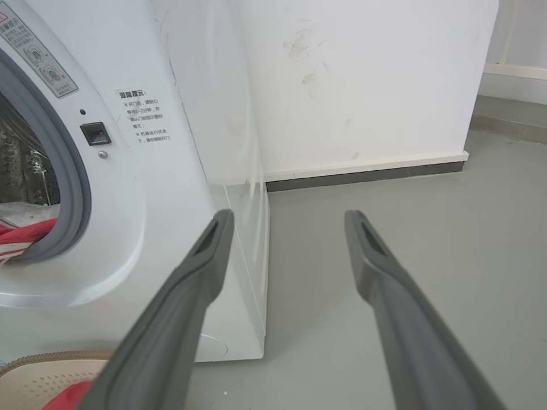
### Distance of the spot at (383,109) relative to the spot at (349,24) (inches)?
~10.0 inches

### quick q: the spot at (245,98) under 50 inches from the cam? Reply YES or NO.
YES

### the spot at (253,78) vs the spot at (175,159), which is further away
the spot at (253,78)

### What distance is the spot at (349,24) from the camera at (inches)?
~27.5 inches

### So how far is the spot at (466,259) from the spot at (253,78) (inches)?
~28.8 inches

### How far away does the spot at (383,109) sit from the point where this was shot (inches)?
~32.4 inches

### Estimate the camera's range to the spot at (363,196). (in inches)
~36.1 inches

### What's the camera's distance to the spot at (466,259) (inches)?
~25.9 inches

